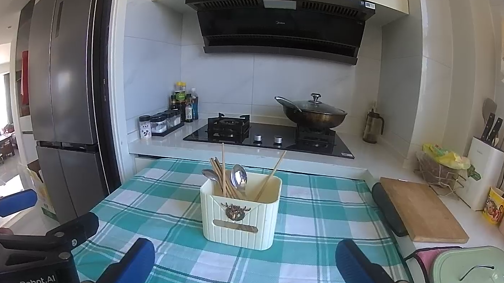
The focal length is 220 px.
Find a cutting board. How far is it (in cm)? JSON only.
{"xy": [427, 219], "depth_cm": 41.1}
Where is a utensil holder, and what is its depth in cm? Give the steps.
Pixel: (230, 221)
Opposite edges: (202, 213), (277, 213)
Apparent size = 277 − 202 = 75 px
Actual size ≈ 15.5 cm
Distance = focal length × actual size ÷ apparent size = 220 × 15.5 ÷ 75 = 45.5 cm
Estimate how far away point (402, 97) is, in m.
0.801
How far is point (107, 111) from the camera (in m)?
0.783
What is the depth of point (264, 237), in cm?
44.1
